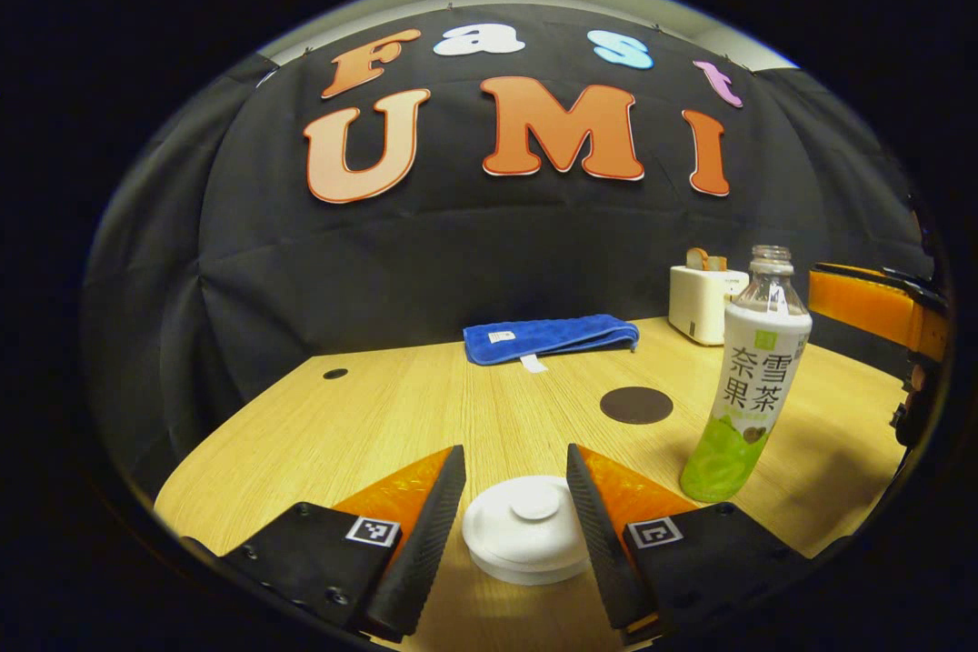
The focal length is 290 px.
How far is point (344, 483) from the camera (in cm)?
22.4
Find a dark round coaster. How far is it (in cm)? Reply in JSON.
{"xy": [636, 405], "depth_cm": 35.1}
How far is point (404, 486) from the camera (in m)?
0.10
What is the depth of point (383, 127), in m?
0.45
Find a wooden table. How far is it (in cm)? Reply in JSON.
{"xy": [368, 425], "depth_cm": 34.7}
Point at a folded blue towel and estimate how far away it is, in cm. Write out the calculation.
Location: (550, 336)
Endpoints: (464, 347), (638, 328)
Span in the image = √((638 − 464)² + (347 − 328)²) = 175 px
True span ≈ 36.4 cm
Depth = focal length × true span ÷ span in the image = 290 × 36.4 ÷ 175 = 60.3 cm
